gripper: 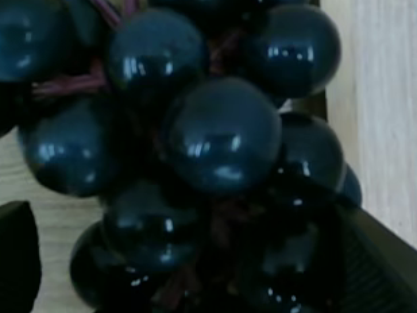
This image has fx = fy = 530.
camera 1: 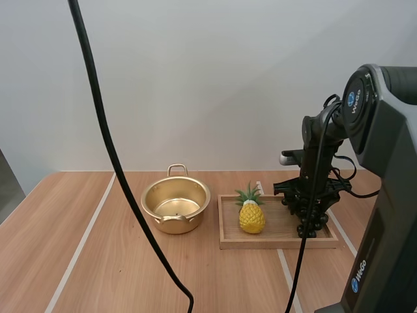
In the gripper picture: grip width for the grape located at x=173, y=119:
2.1 cm
